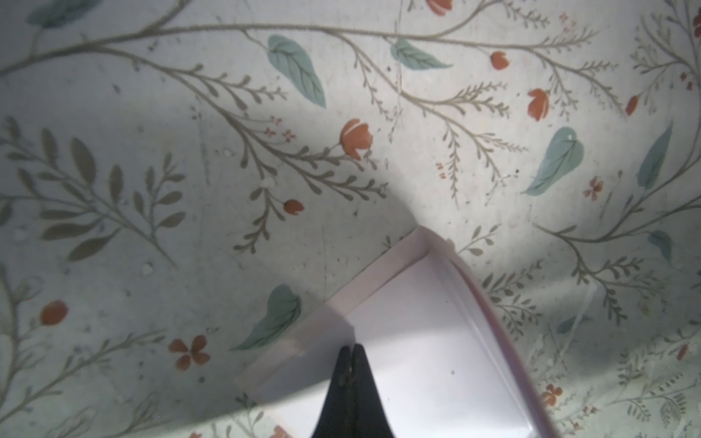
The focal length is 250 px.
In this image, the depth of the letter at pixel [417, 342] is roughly 0.104 m.
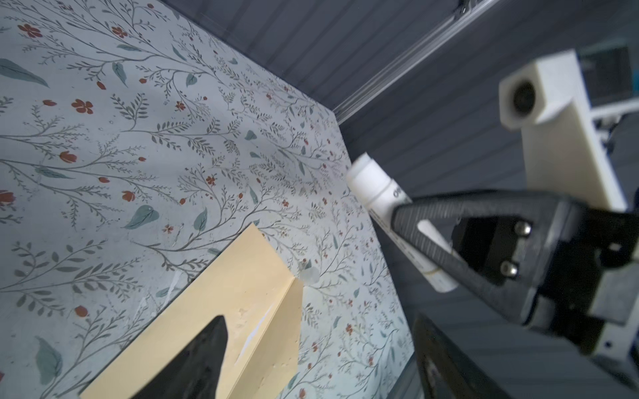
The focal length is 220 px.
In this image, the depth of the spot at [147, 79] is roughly 0.304 m.
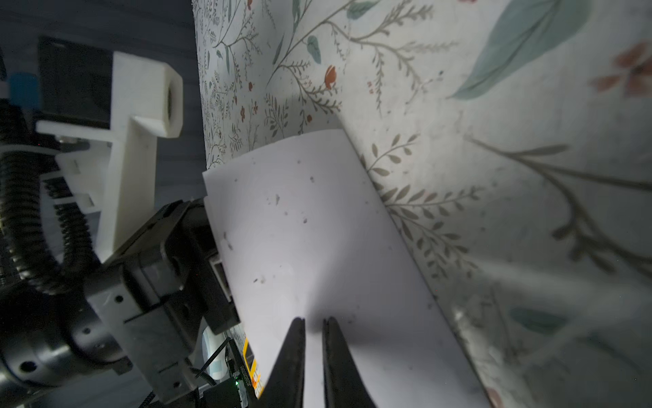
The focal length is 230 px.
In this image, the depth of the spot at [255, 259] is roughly 0.107 m.
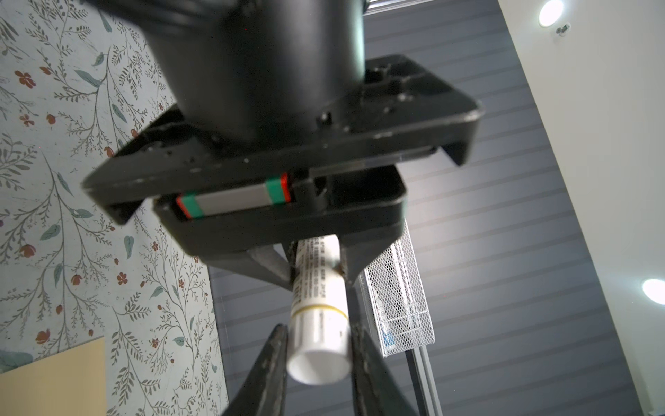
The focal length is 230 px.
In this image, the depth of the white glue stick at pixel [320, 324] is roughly 0.083 m.
